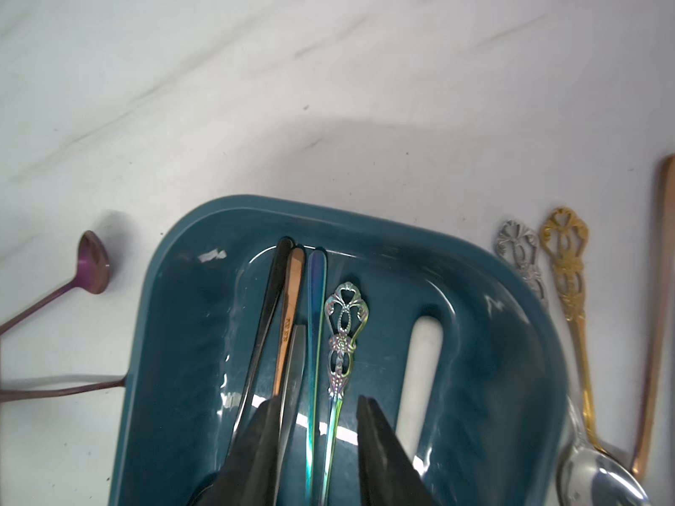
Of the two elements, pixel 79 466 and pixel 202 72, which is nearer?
pixel 202 72

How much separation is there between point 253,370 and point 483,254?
14.4cm

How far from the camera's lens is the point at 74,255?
200mm

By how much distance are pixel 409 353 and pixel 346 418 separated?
54mm

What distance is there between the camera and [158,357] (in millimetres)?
132

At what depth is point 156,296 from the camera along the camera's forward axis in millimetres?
122

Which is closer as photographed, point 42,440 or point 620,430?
point 620,430

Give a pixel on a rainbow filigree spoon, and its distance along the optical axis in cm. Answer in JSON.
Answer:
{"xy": [344, 333], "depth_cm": 16.6}

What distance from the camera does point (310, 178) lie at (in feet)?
0.567

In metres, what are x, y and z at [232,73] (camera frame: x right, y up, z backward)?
(-0.069, 0.109, -0.179)

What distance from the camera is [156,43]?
187 millimetres

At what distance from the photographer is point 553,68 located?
153mm

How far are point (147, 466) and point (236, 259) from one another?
4.31 inches

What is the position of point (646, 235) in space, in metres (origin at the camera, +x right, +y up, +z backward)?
(0.149, 0.008, -0.149)

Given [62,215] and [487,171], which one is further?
[62,215]

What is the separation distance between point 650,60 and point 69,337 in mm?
388

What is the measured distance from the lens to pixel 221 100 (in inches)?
7.11

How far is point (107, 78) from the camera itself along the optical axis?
7.62 inches
